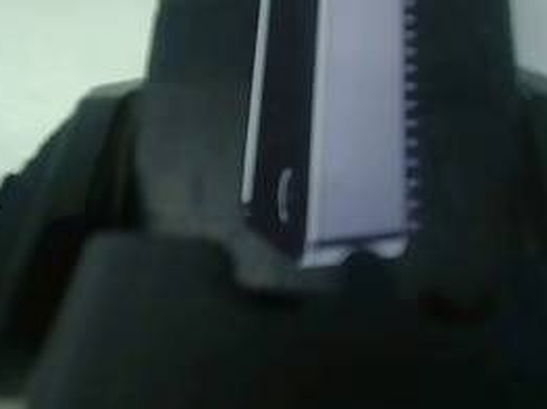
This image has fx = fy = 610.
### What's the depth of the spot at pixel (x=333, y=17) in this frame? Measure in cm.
9.0 centimeters

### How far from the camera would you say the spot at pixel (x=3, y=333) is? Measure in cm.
6.8 centimeters

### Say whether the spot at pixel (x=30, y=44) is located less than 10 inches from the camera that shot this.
Yes

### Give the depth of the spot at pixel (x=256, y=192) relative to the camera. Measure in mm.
84 millimeters

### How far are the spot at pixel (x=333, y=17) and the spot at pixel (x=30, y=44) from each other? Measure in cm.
12.1 centimeters

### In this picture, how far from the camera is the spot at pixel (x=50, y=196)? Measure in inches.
3.2 inches

